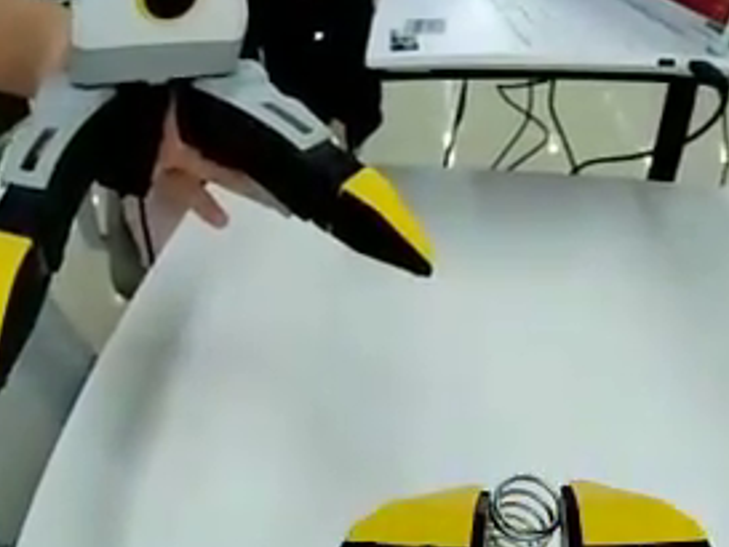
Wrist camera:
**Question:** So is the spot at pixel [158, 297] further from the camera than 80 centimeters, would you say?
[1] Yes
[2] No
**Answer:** 2

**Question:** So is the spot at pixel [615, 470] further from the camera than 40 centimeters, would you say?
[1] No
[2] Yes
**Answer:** 1

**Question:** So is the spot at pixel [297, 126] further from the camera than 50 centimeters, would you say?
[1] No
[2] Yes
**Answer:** 1

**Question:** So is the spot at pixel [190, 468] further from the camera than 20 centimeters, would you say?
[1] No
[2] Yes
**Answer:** 2

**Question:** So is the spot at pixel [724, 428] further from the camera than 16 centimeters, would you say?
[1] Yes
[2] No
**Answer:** 1

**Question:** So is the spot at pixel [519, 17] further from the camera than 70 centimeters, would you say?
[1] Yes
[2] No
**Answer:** 2

